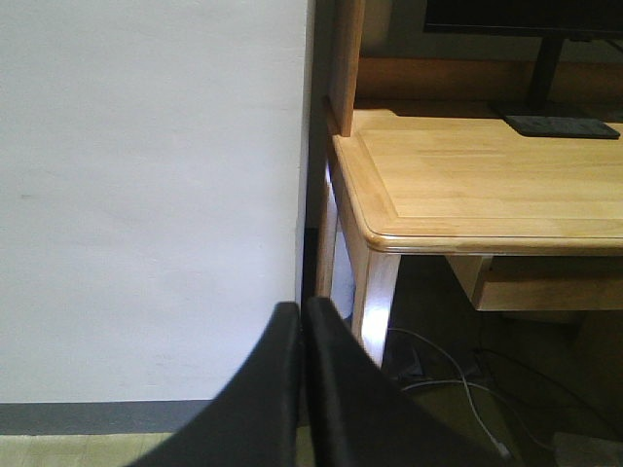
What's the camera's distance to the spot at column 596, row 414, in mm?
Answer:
About 1135 mm from the camera.
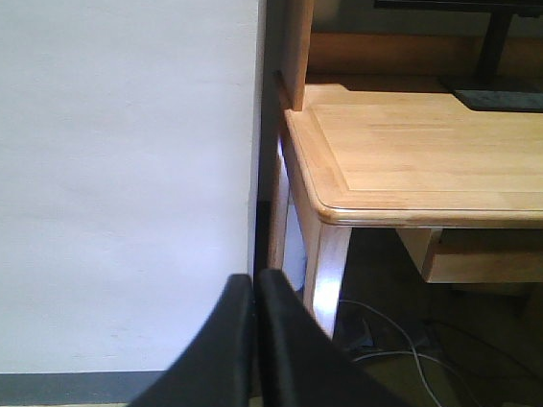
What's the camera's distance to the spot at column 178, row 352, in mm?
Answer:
About 1047 mm from the camera.
